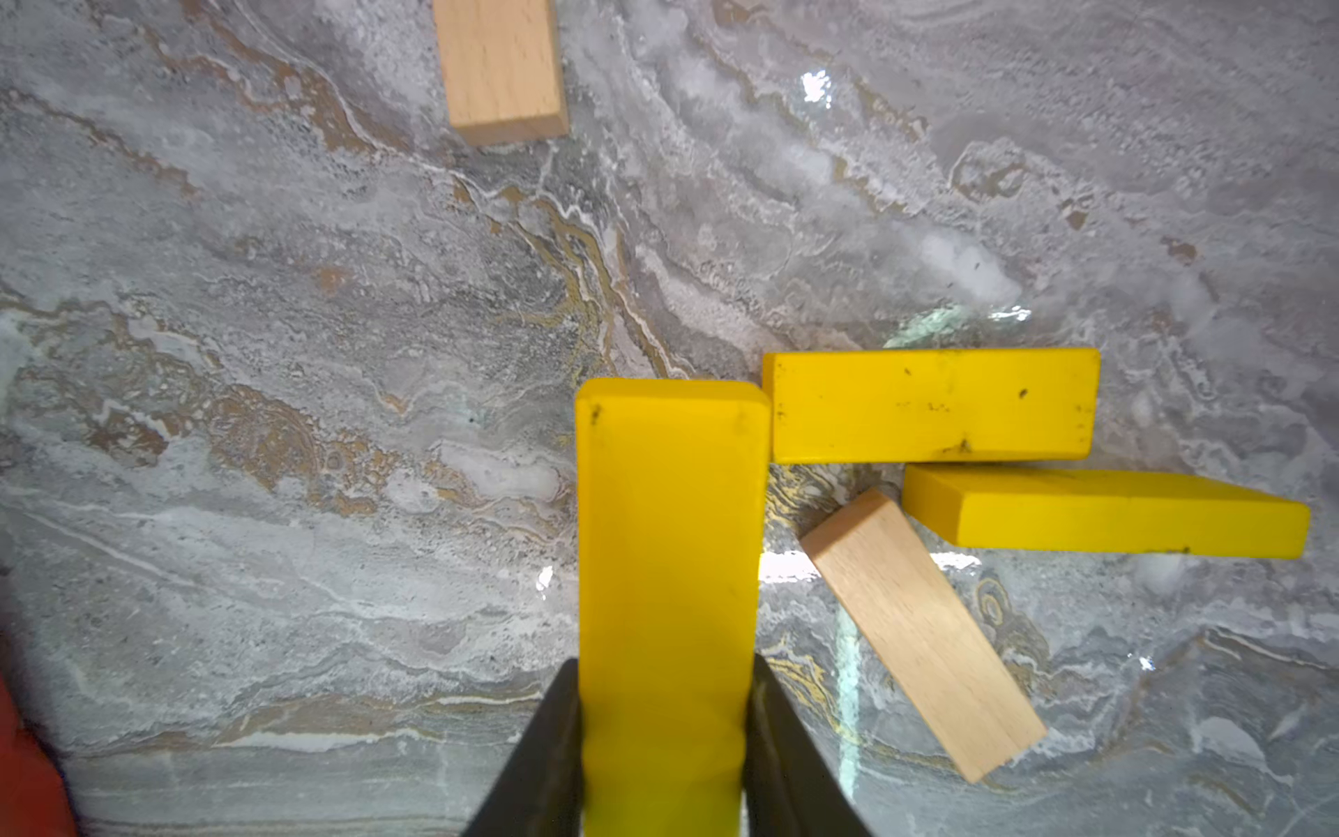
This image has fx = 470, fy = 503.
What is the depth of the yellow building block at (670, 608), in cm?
7.7
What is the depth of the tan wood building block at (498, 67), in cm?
12.1
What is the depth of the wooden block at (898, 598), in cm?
14.3
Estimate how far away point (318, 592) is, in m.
0.155
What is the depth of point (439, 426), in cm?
14.7
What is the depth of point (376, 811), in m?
0.167
